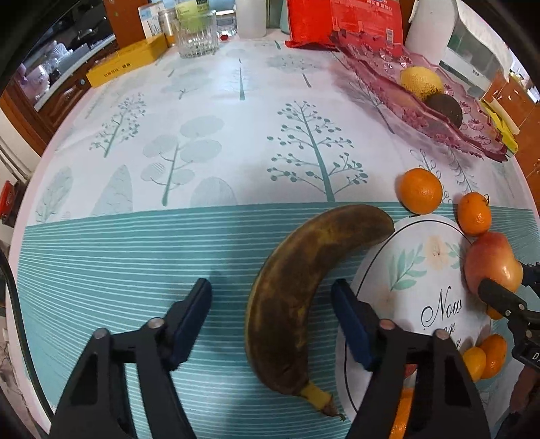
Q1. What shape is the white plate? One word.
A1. Round

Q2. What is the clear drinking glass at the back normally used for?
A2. It is normally used for holding drinks.

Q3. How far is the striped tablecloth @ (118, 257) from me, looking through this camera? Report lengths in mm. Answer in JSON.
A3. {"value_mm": 132}

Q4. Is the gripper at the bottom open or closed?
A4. The gripper is open.

